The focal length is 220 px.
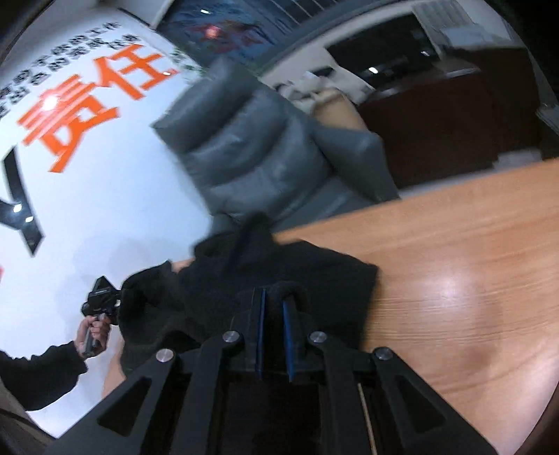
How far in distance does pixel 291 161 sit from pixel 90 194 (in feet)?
2.966

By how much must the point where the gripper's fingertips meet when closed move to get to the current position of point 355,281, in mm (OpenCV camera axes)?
(74, 0, 47)

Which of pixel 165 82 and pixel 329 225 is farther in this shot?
pixel 165 82

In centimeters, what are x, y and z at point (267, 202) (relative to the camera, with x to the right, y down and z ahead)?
(-1.0, -15.0, 88.4)

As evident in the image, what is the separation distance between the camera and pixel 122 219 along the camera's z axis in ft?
2.639

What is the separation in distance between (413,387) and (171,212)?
111.2cm

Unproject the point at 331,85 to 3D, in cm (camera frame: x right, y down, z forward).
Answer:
(28.5, -71.2, 78.1)

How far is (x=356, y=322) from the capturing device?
6.02 inches

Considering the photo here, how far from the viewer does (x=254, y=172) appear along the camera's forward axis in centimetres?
88.7

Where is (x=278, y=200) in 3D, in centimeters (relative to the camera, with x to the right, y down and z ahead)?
(3.4, -15.9, 87.9)

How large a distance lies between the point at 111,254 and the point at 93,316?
50.9cm

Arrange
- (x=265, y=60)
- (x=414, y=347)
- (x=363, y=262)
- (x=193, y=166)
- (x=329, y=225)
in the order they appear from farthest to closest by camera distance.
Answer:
(x=265, y=60), (x=193, y=166), (x=329, y=225), (x=363, y=262), (x=414, y=347)

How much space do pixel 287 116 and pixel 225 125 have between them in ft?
0.872

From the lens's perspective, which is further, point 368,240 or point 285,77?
point 285,77

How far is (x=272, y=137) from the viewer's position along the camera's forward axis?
0.820 metres

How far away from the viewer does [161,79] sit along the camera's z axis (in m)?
0.968

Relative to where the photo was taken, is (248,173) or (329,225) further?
(248,173)

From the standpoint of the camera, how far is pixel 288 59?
1.026 meters

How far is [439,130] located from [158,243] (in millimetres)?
1429

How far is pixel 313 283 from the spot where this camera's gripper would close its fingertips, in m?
0.080

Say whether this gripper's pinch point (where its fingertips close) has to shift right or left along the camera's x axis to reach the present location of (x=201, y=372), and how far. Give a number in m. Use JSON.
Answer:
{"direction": "left", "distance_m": 0.024}

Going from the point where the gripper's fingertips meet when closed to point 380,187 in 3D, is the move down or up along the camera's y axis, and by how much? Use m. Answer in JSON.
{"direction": "up", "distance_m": 0.180}

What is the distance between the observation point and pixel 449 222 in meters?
0.149

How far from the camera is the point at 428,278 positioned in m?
0.139

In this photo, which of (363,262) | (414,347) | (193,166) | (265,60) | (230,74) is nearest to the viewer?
(414,347)

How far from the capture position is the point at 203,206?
1.138 meters

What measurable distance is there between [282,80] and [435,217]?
57.15 inches
